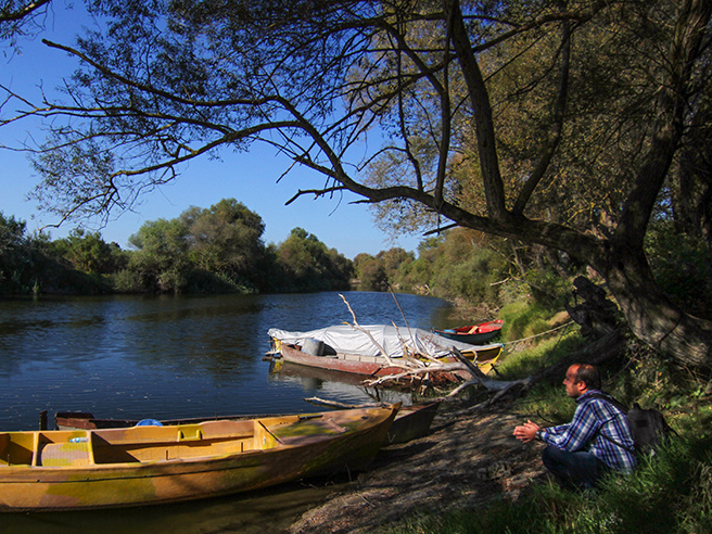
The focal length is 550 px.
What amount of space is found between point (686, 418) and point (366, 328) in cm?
1306

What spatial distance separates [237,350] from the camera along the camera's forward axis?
22709 millimetres

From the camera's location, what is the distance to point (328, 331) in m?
20.7

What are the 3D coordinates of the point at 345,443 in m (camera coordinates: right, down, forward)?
(-0.18, 2.61, 8.07)

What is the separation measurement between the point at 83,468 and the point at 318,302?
160 feet

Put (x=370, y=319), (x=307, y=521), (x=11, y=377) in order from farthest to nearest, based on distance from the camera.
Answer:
(x=370, y=319) → (x=11, y=377) → (x=307, y=521)

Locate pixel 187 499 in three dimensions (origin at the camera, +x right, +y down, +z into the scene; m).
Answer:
(-2.30, 3.16, 7.13)

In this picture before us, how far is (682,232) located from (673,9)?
126 inches

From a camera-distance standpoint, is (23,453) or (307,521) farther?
(23,453)

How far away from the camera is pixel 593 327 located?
395 inches

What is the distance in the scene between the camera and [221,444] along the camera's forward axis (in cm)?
863

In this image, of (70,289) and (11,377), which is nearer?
(11,377)

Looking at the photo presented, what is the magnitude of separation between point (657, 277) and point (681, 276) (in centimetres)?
32

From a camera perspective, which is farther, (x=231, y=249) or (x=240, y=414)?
(x=231, y=249)

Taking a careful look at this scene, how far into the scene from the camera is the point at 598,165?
37.9 ft

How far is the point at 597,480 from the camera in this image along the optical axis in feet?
15.2

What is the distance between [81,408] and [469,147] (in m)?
12.3

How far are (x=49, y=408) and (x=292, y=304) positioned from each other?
3858 cm

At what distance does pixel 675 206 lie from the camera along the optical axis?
799 centimetres

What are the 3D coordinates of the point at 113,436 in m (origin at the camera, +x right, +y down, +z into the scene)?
(-3.84, 2.69, 8.22)

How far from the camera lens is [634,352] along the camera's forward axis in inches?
327

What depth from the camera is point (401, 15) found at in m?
6.78

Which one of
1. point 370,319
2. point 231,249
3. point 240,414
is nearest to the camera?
point 240,414
